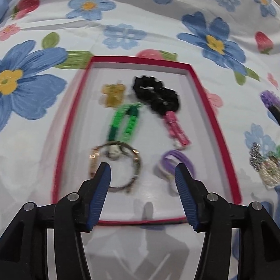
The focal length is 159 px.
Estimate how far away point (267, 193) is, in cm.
19.3
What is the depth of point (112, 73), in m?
0.299
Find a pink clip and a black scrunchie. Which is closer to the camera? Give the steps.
Pink clip: pixel (176, 128), depth: about 22.7 cm
Black scrunchie: pixel (156, 94), depth: about 27.0 cm
Compare the depths: 22.7 < 27.0
Closer: pink clip
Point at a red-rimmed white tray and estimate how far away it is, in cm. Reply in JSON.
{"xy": [211, 122], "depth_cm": 23.5}
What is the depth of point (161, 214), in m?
0.160
